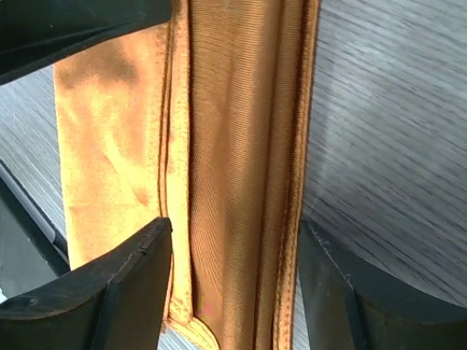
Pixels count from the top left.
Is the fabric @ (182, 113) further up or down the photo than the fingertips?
up

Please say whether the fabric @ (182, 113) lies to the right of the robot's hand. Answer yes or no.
no

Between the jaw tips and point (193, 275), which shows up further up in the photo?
the jaw tips

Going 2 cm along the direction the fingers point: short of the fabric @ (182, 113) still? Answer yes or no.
yes

